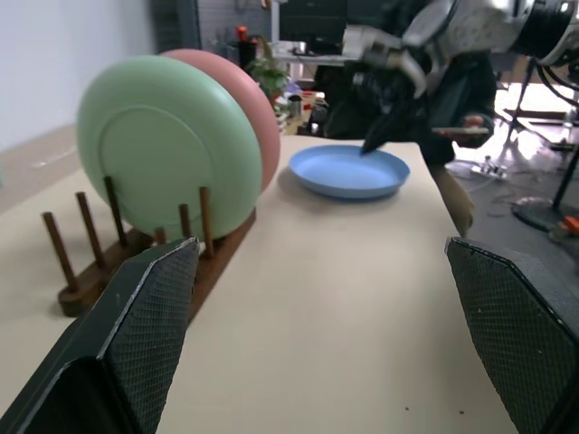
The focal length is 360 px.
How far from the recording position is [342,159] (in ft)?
2.073

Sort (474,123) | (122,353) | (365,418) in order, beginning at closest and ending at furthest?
(122,353), (365,418), (474,123)

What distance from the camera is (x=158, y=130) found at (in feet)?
1.000

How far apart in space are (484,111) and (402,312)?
2.967 ft

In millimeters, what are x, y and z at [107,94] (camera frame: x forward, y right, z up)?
(296, -153, 105)

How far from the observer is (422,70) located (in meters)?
0.392

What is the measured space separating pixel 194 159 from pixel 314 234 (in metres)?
0.165

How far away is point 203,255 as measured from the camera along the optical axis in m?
0.351

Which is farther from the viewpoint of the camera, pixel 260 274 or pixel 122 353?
pixel 260 274

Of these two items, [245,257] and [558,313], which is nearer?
[558,313]

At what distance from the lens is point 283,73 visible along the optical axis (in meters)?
1.127

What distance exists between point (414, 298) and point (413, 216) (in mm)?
163

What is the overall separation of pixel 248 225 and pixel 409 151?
40.5 centimetres

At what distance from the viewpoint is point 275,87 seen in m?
1.143

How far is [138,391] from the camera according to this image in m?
0.065

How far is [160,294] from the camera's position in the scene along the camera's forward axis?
75 millimetres

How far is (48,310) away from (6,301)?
4.5 centimetres

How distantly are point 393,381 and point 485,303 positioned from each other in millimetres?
184

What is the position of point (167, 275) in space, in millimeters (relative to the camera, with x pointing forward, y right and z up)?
(80, -27, -13)

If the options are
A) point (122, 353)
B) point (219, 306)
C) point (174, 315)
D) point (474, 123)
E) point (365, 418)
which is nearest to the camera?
point (122, 353)

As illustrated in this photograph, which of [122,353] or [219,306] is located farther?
[219,306]

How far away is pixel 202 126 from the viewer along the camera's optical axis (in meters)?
0.298

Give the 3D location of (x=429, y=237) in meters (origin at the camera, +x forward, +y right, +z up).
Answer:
(0.408, 0.160, -0.021)
